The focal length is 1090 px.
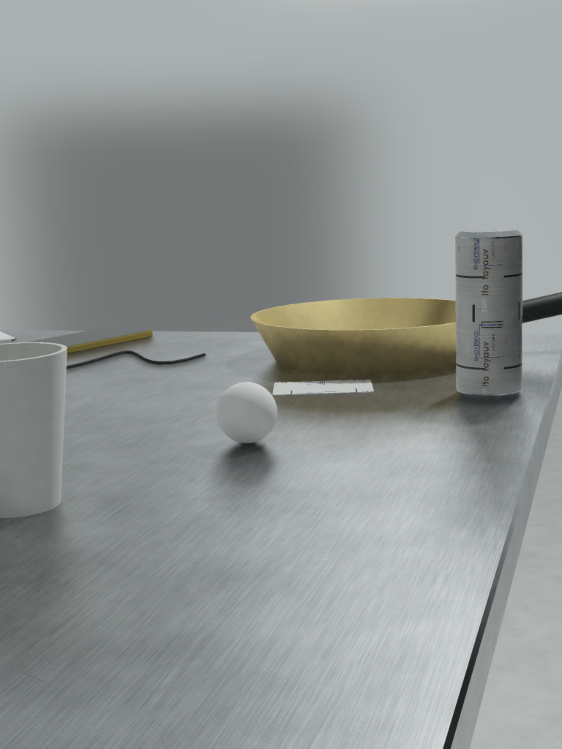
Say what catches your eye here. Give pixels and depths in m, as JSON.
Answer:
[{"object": "card", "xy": [323, 387], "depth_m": 0.945}, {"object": "phone", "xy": [98, 338], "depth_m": 1.235}]

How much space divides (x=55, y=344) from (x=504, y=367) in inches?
15.09

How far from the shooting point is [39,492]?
61.8cm

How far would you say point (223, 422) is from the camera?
0.75 meters

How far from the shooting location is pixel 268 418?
748 mm

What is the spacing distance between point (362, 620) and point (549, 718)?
146.8cm

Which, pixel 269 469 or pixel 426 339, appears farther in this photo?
pixel 426 339

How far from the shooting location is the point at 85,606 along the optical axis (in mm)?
484

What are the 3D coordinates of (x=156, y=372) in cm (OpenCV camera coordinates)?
(-12.0, -0.2, 105.1)

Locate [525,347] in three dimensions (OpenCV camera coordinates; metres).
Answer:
(0.251, -0.028, 1.114)

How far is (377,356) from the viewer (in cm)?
98.5

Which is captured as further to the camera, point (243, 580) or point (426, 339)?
point (426, 339)

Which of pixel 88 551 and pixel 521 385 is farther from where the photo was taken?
pixel 521 385

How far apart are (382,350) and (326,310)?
0.710 ft

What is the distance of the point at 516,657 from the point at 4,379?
1624mm

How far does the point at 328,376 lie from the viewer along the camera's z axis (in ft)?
3.28

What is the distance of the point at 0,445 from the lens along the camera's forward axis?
60.3 cm

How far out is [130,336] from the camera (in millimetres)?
1255
